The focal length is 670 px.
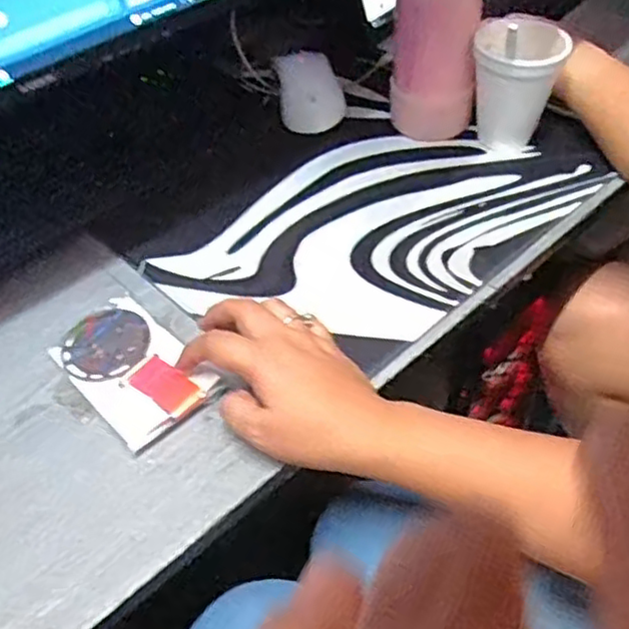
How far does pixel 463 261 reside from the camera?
515mm

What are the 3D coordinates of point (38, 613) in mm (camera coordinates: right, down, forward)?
(-147, 160, 359)

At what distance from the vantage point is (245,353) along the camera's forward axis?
0.40m

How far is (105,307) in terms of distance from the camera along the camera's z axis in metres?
0.51

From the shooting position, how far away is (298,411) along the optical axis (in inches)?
15.13

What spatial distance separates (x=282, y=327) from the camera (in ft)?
1.38

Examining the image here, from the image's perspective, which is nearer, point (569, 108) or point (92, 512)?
point (92, 512)

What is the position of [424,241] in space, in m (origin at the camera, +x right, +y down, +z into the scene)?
(0.088, -0.058, 0.538)

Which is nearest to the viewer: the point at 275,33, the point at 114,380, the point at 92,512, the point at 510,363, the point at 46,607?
the point at 46,607

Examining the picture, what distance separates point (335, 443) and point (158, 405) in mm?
127

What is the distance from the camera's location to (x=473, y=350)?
0.79 meters

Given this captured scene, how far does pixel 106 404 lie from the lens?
0.45m

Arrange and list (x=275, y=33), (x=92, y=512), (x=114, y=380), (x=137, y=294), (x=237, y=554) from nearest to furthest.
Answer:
(x=92, y=512) < (x=114, y=380) < (x=137, y=294) < (x=237, y=554) < (x=275, y=33)

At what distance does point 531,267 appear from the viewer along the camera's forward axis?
52.4 cm

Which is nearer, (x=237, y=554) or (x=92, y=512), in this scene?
(x=92, y=512)

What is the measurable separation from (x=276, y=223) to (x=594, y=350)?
13.58 inches

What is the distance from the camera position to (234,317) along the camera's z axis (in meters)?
0.43

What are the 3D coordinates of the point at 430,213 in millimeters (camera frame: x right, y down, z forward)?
(97, -84, 566)

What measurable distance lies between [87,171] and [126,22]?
13.6cm

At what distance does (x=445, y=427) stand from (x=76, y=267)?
1.100ft

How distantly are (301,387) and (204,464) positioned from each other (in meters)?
0.08

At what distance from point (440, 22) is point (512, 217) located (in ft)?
0.58

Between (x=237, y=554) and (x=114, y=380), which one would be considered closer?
(x=114, y=380)
